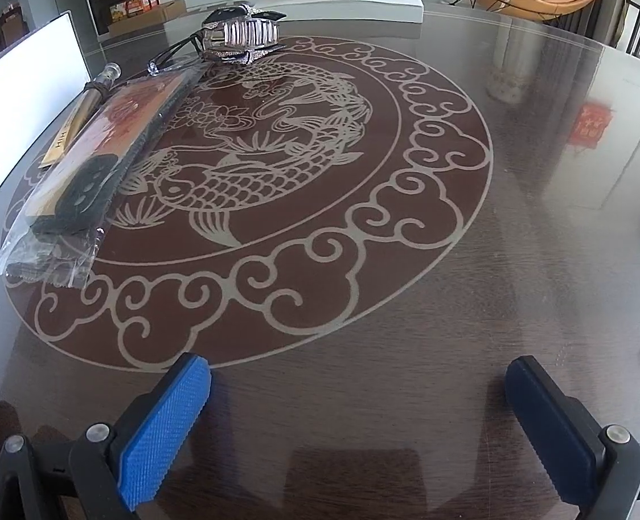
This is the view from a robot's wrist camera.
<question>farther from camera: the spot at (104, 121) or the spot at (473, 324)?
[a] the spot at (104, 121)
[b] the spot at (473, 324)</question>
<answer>[a]</answer>
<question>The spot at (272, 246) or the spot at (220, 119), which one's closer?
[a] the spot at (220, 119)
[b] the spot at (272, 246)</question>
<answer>[b]</answer>
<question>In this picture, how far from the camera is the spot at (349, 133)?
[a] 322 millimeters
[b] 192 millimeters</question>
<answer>[b]</answer>
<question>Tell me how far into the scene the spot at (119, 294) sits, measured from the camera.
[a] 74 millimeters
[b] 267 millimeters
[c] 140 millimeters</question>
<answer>[c]</answer>
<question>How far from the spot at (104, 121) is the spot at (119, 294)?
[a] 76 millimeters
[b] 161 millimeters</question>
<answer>[b]</answer>
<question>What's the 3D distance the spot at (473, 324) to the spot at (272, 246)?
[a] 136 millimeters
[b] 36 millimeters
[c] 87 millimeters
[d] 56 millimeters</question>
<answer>[c]</answer>
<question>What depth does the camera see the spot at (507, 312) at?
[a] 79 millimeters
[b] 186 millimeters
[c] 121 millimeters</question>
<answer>[c]</answer>
